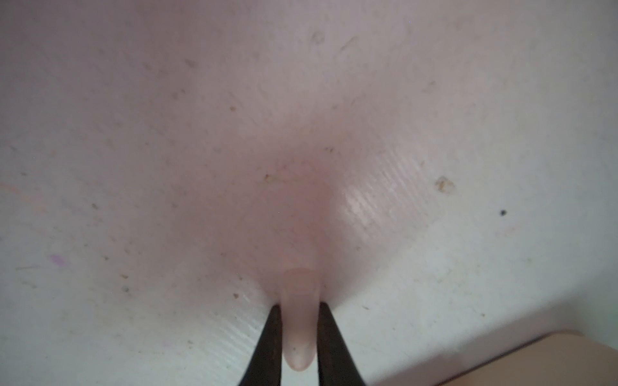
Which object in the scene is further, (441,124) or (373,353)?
(373,353)

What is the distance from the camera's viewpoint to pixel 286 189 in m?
0.078

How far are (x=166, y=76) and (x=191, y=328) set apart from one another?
0.097 meters

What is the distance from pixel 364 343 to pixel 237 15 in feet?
0.434

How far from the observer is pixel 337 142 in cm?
7.3

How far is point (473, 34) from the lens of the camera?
2.50 inches

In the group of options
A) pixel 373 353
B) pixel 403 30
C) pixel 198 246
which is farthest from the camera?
pixel 373 353

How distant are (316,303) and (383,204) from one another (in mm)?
48

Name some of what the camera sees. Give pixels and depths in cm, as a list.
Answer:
- translucent pen cap [298, 321]: 9.1 cm

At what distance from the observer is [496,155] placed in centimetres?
7.5

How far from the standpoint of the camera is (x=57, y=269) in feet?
0.280

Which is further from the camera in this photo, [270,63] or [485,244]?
[485,244]

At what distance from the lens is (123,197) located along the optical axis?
7.7cm

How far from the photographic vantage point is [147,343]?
10.0cm

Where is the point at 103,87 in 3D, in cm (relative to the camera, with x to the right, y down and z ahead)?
(-5.8, -3.0, 6.6)

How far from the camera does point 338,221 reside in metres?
0.083

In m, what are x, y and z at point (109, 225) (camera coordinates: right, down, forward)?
(-0.069, 0.011, 0.080)
